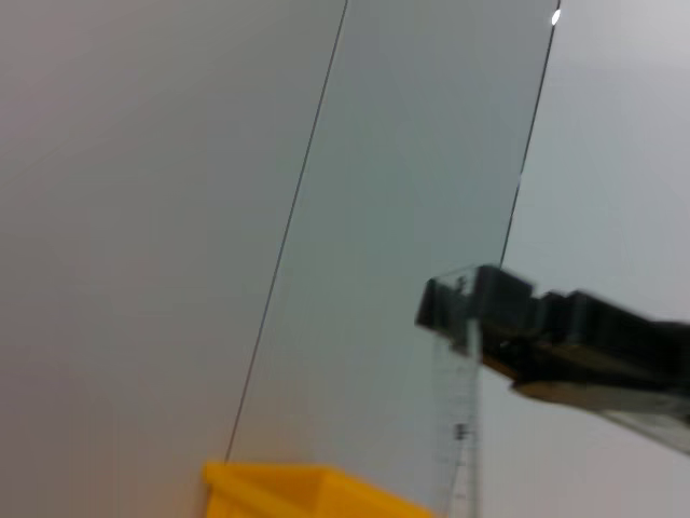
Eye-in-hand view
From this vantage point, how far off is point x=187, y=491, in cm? Around 47.4 cm.
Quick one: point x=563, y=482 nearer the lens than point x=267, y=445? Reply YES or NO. NO
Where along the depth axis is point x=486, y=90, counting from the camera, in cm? Close to 76.5 cm.
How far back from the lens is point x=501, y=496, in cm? The depth is 77.8 cm.
